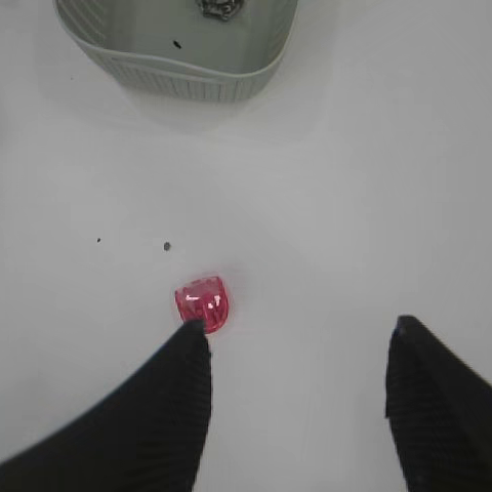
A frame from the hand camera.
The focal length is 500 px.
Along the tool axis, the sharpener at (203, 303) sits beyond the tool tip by 9in.
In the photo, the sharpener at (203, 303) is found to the left of the gripper.
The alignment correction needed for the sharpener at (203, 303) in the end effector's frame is 3in to the left and 5in down.
